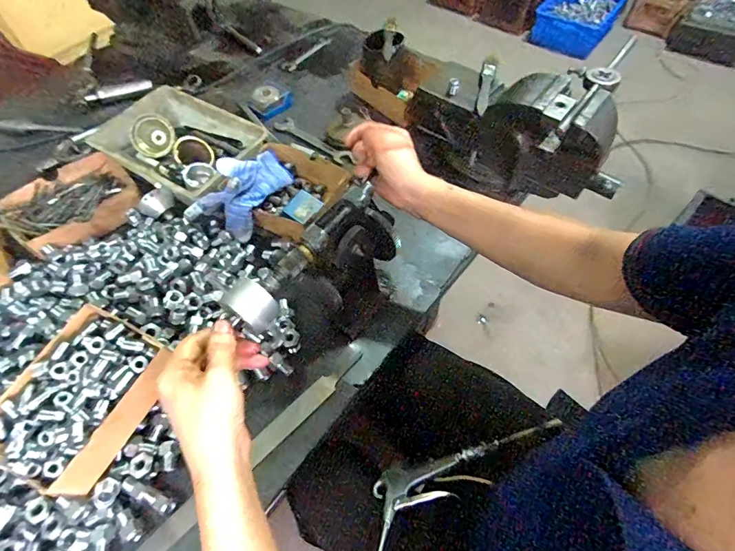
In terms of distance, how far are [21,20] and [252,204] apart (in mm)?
1773

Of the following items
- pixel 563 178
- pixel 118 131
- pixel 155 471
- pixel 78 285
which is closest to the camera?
pixel 155 471

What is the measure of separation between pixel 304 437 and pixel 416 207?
37.3 centimetres

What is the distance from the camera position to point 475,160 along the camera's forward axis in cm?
67.9

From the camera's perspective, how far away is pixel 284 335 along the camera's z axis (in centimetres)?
49.5

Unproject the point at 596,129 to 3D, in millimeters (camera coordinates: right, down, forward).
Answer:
(297, -189, 534)

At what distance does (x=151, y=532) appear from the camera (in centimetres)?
40.7

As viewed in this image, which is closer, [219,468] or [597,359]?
[219,468]

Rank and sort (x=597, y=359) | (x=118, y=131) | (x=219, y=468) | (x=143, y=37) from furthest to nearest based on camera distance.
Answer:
(x=597, y=359) → (x=143, y=37) → (x=118, y=131) → (x=219, y=468)

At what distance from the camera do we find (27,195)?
2.044 feet

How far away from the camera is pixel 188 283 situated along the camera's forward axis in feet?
1.750

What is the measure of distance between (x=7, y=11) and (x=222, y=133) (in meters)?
1.580

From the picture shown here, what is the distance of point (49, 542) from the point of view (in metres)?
0.392

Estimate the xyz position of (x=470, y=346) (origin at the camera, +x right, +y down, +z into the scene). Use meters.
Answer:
(0.307, 0.210, 1.229)

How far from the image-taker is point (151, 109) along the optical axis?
718 mm

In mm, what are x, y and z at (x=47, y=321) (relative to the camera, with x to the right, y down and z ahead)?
(-399, 57, 515)

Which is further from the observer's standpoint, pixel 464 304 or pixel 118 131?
pixel 464 304

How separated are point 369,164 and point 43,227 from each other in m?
0.492

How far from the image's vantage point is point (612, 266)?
408mm

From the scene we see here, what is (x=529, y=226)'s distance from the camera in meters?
0.441

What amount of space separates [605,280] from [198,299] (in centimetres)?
46.7

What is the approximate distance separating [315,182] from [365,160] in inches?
8.11

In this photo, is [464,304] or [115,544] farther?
[464,304]
